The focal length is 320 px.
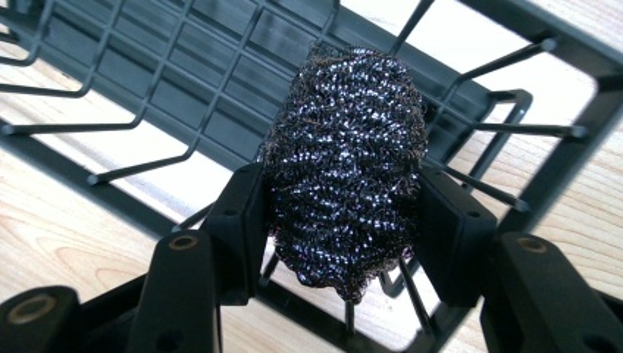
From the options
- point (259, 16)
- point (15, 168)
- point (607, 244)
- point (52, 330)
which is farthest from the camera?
point (15, 168)

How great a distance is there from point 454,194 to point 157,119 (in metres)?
0.155

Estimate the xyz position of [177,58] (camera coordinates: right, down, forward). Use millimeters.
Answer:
(-64, -56, 152)

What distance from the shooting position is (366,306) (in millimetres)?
192

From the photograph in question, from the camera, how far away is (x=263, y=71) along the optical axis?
150 millimetres

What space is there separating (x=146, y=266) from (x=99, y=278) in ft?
0.117

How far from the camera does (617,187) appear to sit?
16.5 centimetres

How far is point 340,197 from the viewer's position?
0.071 meters

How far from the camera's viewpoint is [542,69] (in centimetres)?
15.9

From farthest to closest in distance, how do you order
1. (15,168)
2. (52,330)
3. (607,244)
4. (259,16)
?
(15,168)
(607,244)
(259,16)
(52,330)

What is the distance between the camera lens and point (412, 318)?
19.0cm

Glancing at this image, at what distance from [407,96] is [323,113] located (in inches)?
0.82

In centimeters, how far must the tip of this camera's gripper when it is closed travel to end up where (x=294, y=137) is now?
4.2

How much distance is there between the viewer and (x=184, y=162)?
188mm

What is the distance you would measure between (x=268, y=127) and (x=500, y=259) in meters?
0.115

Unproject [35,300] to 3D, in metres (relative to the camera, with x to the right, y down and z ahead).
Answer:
(-0.044, 0.020, 0.051)

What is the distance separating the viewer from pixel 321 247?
0.237ft

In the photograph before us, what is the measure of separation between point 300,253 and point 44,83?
208 mm

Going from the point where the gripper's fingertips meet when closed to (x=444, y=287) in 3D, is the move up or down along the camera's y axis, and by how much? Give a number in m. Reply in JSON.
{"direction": "down", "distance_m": 0.019}

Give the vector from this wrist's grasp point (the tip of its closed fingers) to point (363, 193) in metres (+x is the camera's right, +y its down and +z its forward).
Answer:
(0.003, -0.003, -0.041)

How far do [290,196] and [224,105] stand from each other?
9.6cm

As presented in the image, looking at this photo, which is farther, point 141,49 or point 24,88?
point 24,88

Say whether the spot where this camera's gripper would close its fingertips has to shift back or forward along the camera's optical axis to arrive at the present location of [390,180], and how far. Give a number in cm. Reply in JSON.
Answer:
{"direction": "back", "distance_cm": 4.0}

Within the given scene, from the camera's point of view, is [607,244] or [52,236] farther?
[52,236]

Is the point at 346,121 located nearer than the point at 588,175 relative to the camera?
Yes

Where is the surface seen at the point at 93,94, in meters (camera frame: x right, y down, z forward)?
(-0.129, -0.048, 0.188)

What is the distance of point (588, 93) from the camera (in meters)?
0.158
